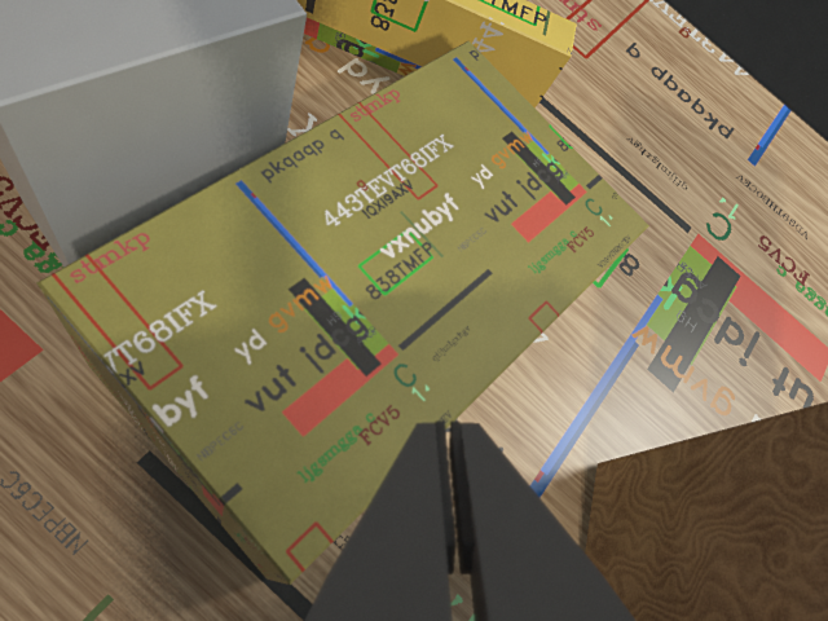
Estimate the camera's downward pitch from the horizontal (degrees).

62

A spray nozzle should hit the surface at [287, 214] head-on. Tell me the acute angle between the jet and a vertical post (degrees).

0

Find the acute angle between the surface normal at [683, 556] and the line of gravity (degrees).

90

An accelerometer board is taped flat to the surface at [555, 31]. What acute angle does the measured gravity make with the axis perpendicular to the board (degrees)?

0

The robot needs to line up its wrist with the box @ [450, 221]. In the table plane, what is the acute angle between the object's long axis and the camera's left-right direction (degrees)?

45

